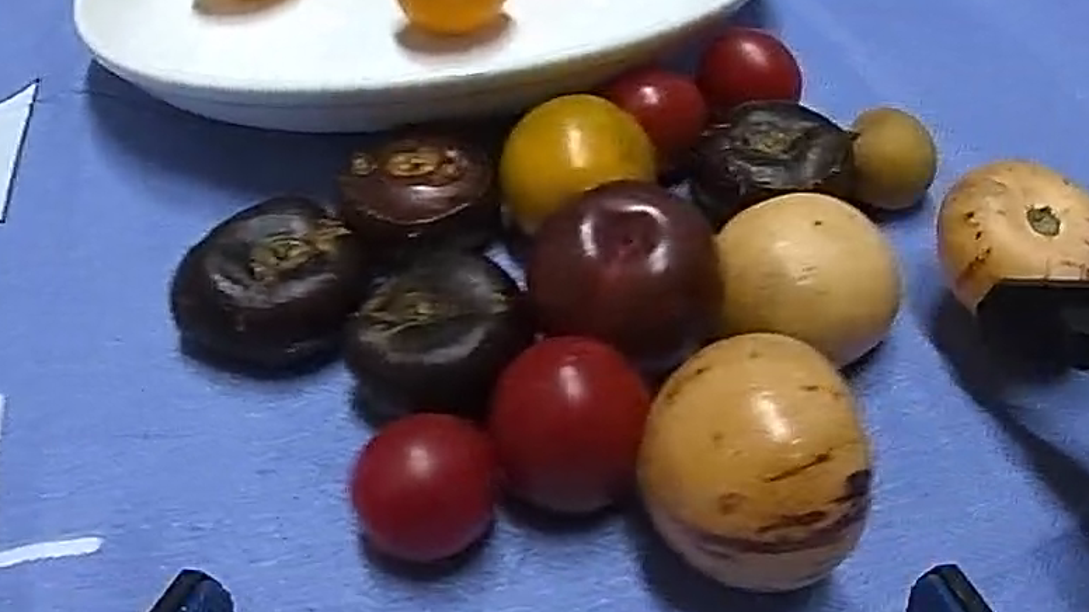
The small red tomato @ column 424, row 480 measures 2.5 centimeters across.
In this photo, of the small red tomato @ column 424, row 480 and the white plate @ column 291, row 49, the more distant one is the white plate.
